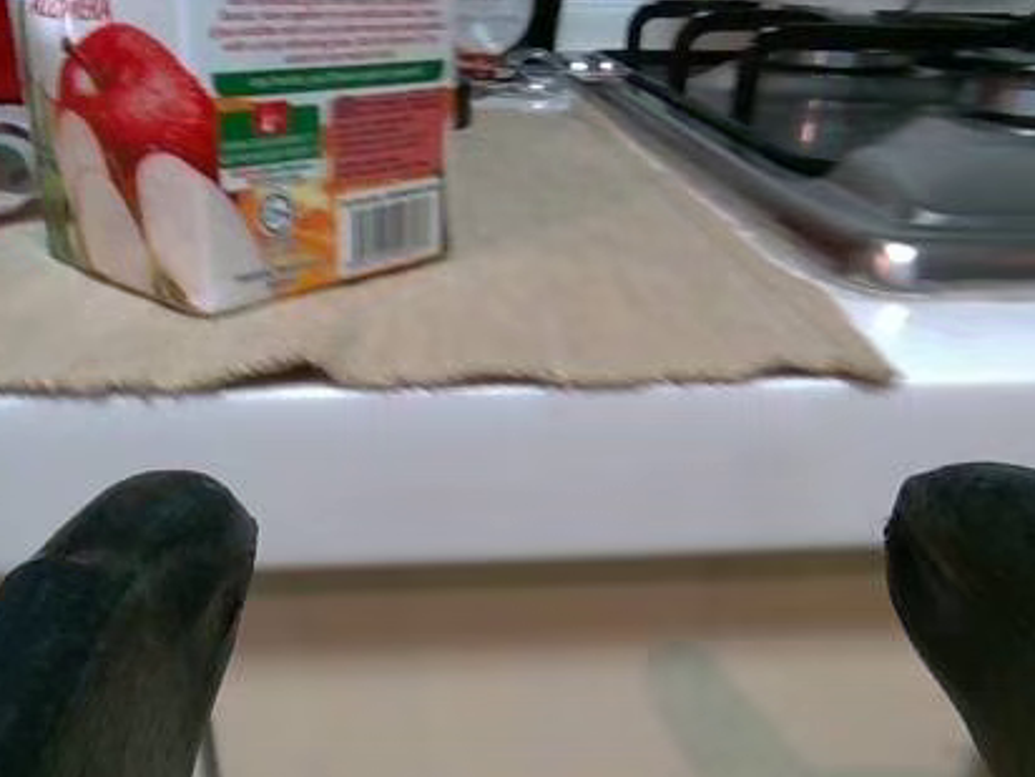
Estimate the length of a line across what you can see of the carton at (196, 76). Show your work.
Physical size ≈ 8.9 cm
Edges: (21, 76), (455, 76)
Size in the image = 455 - 21 = 434 px
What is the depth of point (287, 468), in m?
0.176
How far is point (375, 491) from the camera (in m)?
0.179
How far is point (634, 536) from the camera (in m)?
0.187
